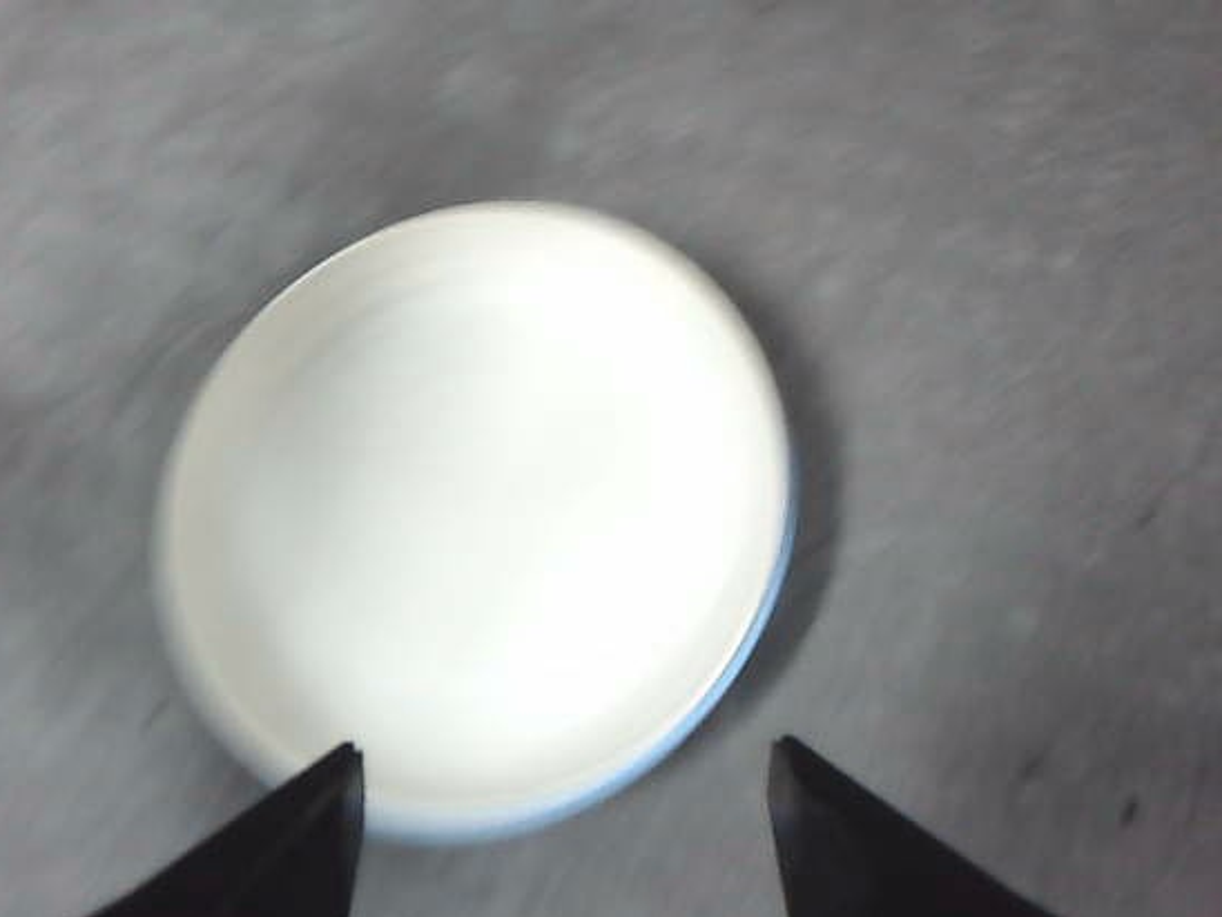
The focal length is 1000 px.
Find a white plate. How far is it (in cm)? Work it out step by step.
Position in the image: (480, 514)
Edges: (239, 759), (714, 284)
Apparent span = √((714 − 239)² + (759 − 284)²) = 672 px
Real span ≈ 21.8 cm
Distance = focal length × real span ÷ apparent span = 1000 × 21.8 ÷ 672 = 32.4 cm
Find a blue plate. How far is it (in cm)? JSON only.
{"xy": [765, 596], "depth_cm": 27.5}
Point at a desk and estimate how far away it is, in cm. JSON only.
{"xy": [1033, 268], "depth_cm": 31.6}
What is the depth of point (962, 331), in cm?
31.5
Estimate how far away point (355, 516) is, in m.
0.347
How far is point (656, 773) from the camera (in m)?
0.294
